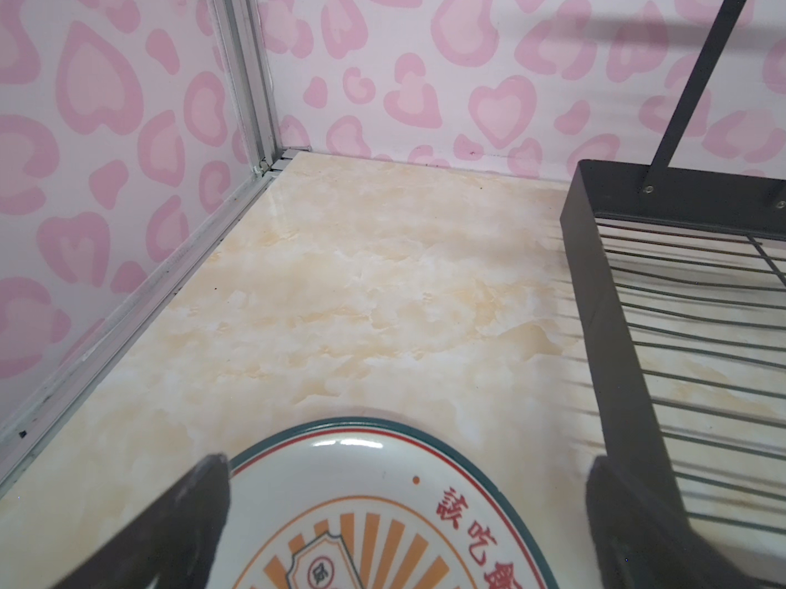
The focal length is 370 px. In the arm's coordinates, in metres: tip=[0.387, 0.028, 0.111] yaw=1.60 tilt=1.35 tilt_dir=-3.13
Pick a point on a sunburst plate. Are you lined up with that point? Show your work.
Sunburst plate: at (374, 508)
Where the gripper would land if lowered vertically: (394, 583)
Gap right in the image ≈ -0.010 m
Gap up in the image ≈ 0.026 m
Image right, in the arm's axes = (cos(yaw), sin(yaw)) = (cos(1.60), sin(1.60)) = (-0.029, 1.000)
Image up, in the arm's axes = (-sin(yaw), cos(yaw)) = (-1.000, -0.029)
Move = gap right × image right + gap up × image up = -0.010 × (-0.029, 1.000) + 0.026 × (-1.000, -0.029) = (-0.026, -0.011) m
Goal = tip + move = (0.387, 0.028) + (-0.026, -0.011) = (0.361, 0.017) m
Distance to move = √((-0.026)² + (-0.011)²) = 0.028 m
Lined up (within 0.02 m)? 0.028 ≥ 0.02, so no
